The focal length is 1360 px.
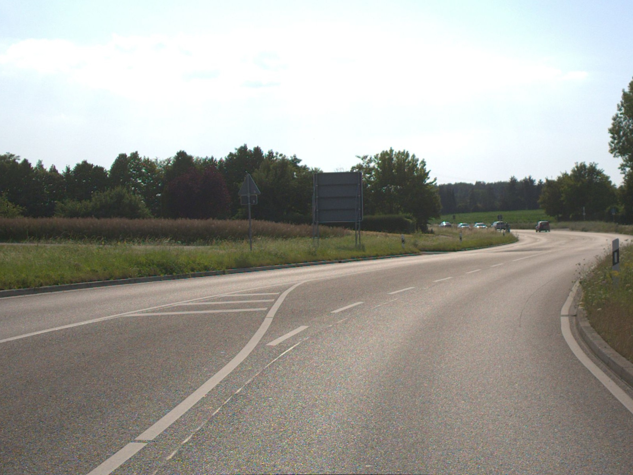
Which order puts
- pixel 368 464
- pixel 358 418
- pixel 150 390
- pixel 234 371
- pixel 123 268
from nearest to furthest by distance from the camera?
pixel 368 464 → pixel 358 418 → pixel 150 390 → pixel 234 371 → pixel 123 268

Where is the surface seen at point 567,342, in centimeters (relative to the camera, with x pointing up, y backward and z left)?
(-131, -1712, -318)

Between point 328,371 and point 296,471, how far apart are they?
5357mm

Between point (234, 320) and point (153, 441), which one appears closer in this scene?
point (153, 441)

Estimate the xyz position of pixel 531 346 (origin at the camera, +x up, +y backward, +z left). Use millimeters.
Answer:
(-1324, -16528, -2626)

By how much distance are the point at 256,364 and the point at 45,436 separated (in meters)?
5.05

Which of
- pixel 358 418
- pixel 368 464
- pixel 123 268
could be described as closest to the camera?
pixel 368 464

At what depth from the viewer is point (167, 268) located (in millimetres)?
36766

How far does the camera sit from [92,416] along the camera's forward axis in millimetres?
10388

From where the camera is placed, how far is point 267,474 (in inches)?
324

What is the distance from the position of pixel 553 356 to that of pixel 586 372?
150 cm

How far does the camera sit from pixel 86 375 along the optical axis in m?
13.1

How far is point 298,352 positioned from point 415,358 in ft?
4.66

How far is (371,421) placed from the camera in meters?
10.4

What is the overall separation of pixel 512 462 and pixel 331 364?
5.75 m

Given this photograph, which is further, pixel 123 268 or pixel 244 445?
pixel 123 268

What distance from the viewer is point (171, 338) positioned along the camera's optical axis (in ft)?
56.9

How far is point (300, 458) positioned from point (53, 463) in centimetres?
157

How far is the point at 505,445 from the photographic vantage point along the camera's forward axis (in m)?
9.28

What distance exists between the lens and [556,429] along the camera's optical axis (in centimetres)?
1005

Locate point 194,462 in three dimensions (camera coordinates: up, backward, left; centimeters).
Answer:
(-141, -857, 77)

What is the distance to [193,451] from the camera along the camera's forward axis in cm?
899

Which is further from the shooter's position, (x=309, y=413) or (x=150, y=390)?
(x=150, y=390)
